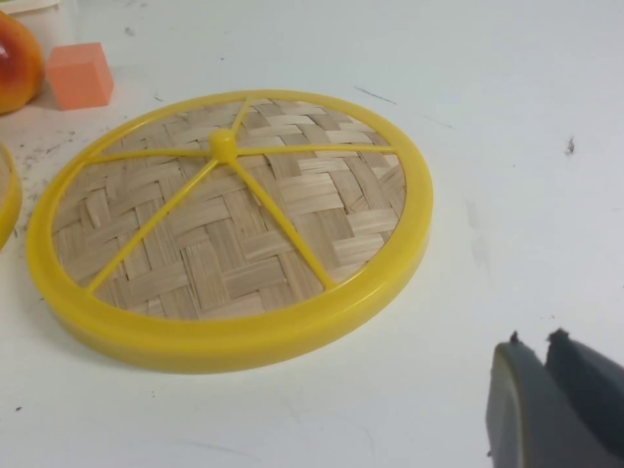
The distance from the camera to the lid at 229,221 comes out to 288 mm.
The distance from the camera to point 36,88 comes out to 433 mm.
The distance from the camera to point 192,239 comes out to 284 mm.
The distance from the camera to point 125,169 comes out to 330 mm.
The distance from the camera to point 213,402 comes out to 253 mm.
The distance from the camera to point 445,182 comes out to 347 mm.
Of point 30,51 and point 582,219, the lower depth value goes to point 582,219.
